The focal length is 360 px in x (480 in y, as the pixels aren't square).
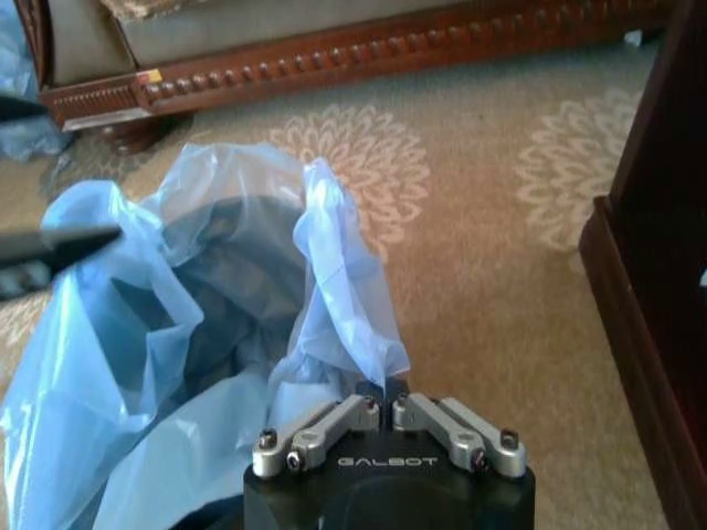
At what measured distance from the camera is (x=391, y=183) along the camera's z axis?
0.699 m

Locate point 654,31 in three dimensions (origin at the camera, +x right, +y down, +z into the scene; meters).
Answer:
(0.630, -0.382, 0.756)

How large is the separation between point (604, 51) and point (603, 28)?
0.470 feet

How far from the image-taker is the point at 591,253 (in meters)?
0.504

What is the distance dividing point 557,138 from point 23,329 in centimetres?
103.3

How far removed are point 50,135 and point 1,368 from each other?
0.597 meters

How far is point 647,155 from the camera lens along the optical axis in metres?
0.412

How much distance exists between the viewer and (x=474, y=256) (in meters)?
0.574

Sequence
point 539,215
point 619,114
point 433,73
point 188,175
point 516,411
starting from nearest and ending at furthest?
1. point 188,175
2. point 516,411
3. point 539,215
4. point 619,114
5. point 433,73

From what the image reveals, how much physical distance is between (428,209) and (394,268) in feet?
0.383

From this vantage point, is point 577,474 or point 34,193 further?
point 34,193

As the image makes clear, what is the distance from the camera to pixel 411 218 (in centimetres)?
64.3

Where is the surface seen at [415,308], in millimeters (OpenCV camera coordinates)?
(90, 42, 547)

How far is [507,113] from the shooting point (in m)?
0.742

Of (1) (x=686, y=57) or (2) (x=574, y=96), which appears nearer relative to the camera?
(1) (x=686, y=57)

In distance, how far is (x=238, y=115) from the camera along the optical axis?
0.950 metres

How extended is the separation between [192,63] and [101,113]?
266mm

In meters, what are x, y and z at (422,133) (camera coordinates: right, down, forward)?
(0.139, -0.221, 0.762)

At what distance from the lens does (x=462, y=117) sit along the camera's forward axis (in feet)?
2.501

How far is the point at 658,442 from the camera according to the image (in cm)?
37.0

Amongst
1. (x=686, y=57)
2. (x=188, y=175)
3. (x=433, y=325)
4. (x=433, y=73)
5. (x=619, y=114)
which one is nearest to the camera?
(x=188, y=175)

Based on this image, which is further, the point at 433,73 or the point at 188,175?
the point at 433,73

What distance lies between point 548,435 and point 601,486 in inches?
2.38
